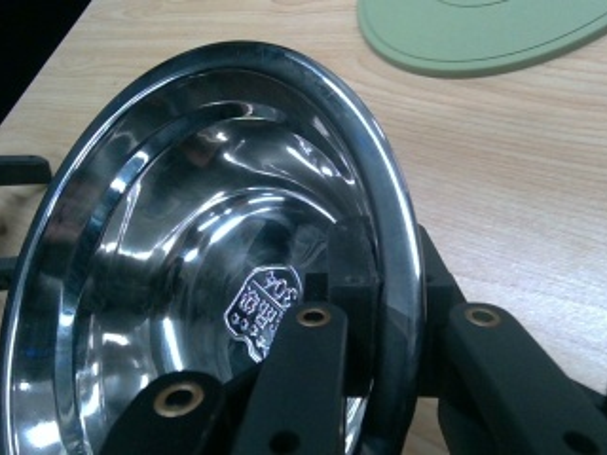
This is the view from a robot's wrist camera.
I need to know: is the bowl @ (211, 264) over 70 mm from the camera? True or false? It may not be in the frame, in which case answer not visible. True.
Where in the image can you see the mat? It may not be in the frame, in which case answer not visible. (494, 33)
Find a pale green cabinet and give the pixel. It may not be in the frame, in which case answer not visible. not visible
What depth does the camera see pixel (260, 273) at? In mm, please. Around 132 mm.
